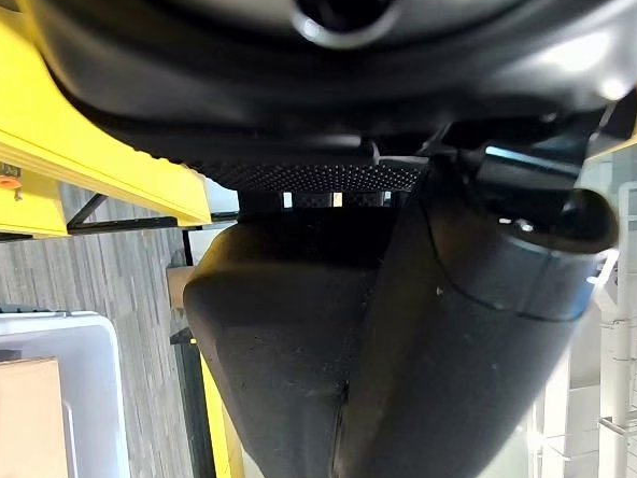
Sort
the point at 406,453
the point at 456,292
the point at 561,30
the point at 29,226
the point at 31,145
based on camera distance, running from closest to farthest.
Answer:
the point at 561,30, the point at 456,292, the point at 406,453, the point at 31,145, the point at 29,226

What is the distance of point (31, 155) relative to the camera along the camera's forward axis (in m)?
0.359

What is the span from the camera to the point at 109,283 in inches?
51.76

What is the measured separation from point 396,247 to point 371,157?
21 millimetres

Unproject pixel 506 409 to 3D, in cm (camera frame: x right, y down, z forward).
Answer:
(4.4, 4.0, 7.1)

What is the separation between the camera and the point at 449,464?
8.2 cm

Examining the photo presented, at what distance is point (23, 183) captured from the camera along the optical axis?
0.799 metres

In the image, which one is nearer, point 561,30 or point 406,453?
point 561,30

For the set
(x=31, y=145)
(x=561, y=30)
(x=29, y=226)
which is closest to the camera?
(x=561, y=30)

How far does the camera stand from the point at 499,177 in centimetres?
5.6

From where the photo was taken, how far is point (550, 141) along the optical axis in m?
0.053

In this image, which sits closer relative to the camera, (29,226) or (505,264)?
(505,264)

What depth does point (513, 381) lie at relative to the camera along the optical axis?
67 millimetres

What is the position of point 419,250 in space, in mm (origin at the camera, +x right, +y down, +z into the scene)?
(21, 2, 65)

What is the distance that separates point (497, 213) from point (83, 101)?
80mm

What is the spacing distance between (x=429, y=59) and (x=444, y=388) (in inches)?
2.60

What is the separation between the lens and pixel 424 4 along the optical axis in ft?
0.140

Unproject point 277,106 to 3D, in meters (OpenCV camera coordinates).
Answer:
(-0.007, -0.021, 0.053)

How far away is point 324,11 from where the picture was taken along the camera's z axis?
1.74 inches

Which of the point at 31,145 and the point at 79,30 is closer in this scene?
the point at 79,30

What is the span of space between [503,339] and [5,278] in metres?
1.191

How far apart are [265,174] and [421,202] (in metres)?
0.044

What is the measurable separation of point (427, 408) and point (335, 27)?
79mm
